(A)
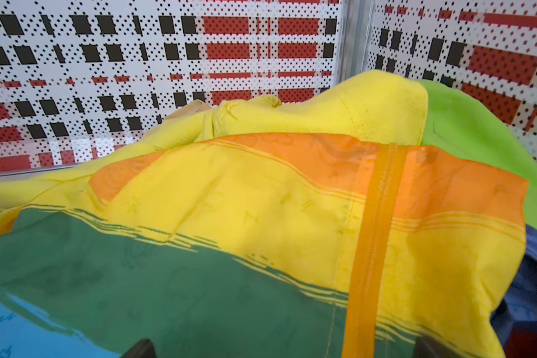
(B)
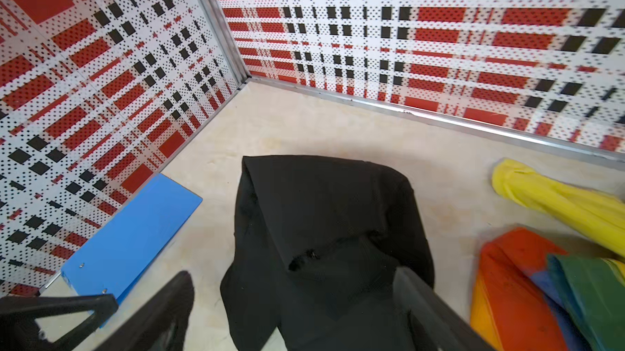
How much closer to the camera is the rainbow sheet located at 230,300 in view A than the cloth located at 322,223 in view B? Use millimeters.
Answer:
94 mm
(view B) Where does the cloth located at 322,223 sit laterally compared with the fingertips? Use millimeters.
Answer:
right 27 mm
